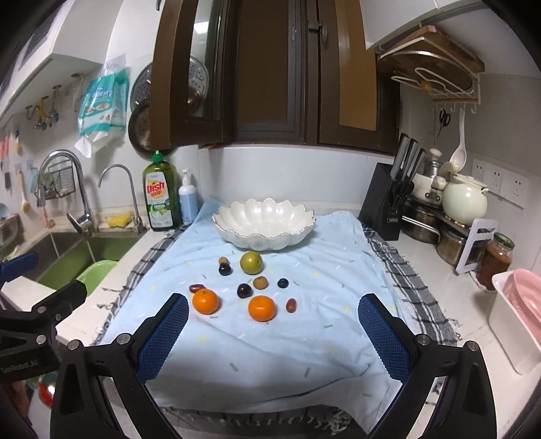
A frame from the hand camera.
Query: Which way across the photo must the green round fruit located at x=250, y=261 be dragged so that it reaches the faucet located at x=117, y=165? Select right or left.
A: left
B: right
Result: A
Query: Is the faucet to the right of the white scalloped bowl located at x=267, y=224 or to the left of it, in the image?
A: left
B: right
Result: A
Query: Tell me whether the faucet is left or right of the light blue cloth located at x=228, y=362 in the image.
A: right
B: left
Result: B
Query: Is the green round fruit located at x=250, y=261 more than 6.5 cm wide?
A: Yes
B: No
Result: B
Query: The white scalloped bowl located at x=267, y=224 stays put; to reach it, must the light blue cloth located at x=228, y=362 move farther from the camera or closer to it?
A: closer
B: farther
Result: B
